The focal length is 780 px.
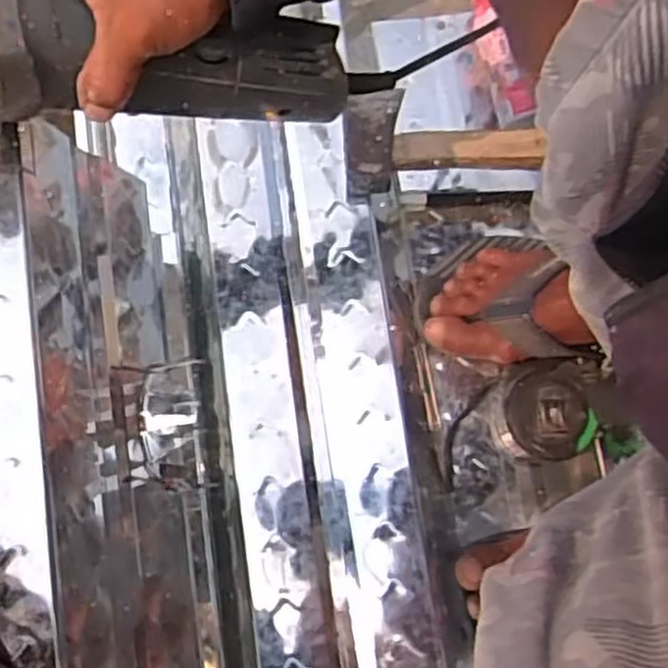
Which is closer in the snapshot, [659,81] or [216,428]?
[659,81]

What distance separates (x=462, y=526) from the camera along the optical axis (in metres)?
0.644

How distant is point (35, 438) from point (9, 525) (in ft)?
0.150

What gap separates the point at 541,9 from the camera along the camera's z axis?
1.018ft

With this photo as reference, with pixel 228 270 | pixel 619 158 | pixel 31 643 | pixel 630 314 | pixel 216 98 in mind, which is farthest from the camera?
pixel 228 270

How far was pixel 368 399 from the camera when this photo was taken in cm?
62.3

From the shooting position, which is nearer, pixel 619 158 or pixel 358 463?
pixel 619 158

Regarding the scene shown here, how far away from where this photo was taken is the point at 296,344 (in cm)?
63.7

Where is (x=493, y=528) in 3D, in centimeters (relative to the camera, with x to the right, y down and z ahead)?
(13.2, 16.1, 64.6)

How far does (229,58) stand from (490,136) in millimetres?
292

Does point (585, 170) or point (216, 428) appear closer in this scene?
point (585, 170)

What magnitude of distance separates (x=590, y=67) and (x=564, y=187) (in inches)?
2.16

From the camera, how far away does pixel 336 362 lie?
2.069ft

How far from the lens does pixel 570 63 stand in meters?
0.296

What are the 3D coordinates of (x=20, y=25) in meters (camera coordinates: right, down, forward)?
(-0.151, -0.148, 0.379)

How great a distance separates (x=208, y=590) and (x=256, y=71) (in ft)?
1.297

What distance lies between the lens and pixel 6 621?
0.373 metres

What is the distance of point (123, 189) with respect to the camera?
0.556m

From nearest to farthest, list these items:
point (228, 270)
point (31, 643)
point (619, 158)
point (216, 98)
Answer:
point (619, 158)
point (31, 643)
point (216, 98)
point (228, 270)

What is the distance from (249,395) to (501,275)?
23.2 cm

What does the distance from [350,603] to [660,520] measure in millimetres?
314

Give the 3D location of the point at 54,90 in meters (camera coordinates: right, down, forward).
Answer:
(-0.148, -0.128, 0.415)

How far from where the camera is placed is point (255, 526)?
597 mm
